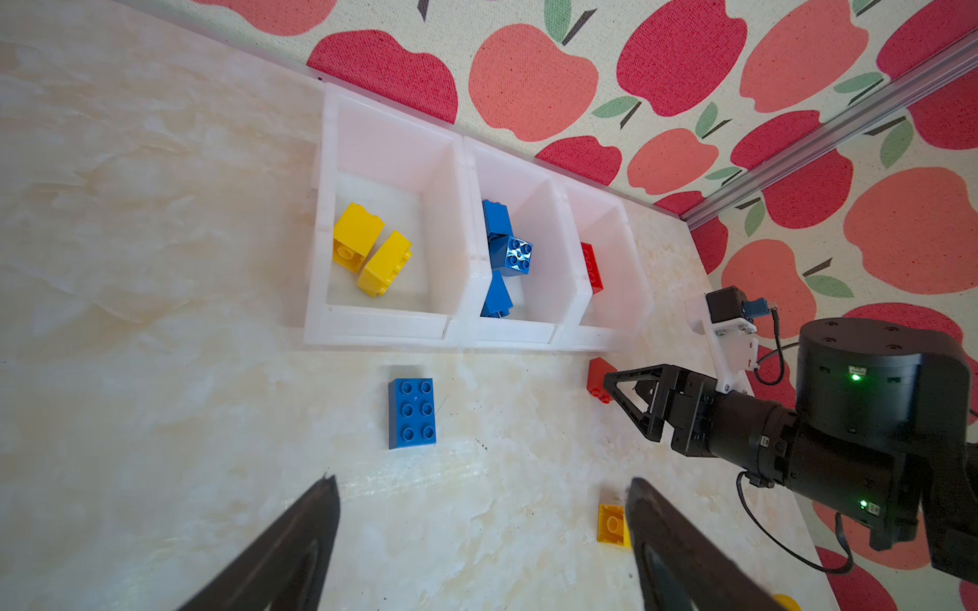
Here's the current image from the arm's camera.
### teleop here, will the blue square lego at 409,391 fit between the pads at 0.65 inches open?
No

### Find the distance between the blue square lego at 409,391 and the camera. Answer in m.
Looks like 0.271 metres.

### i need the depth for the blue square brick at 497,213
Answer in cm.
I'd estimate 38.1 centimetres.

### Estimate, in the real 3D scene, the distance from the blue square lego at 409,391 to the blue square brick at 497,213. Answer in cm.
About 20.6 centimetres apart.

